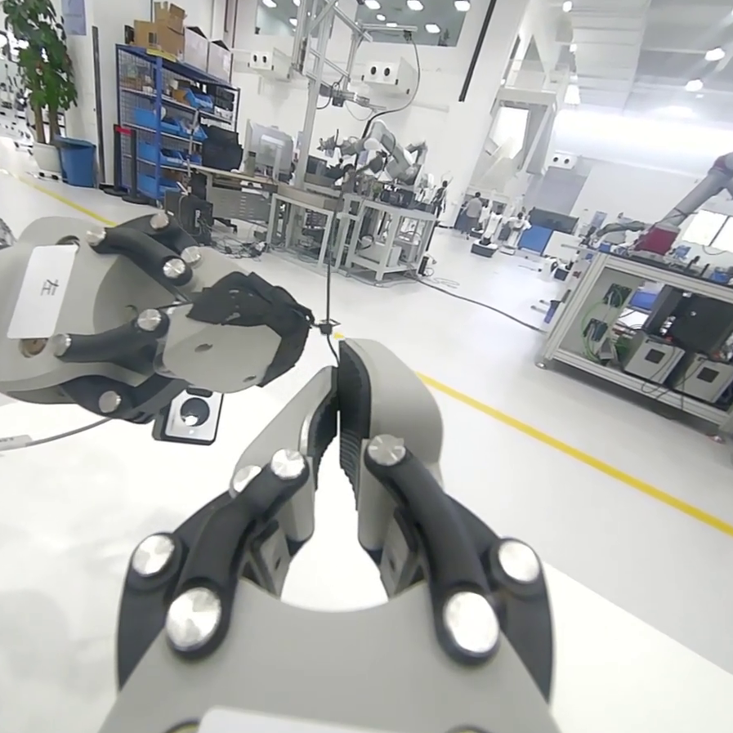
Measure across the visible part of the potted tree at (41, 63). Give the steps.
Physical size ~ 54.6 cm
Edges: (19, 69), (69, 56)
Size in the image = sqrt((69 - 19)**2 + (69 - 56)**2) = 52 px
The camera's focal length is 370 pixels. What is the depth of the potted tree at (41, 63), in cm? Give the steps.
Depth = focal length * physical size / size in the image = 370 * 54.6 / 52 = 388.5 cm
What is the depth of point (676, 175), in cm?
487.7
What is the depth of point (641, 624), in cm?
37.2
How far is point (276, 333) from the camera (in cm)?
13.6
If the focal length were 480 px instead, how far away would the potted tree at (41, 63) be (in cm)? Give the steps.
Depth = focal length * physical size / size in the image = 480 * 54.6 / 52 = 504.0 cm
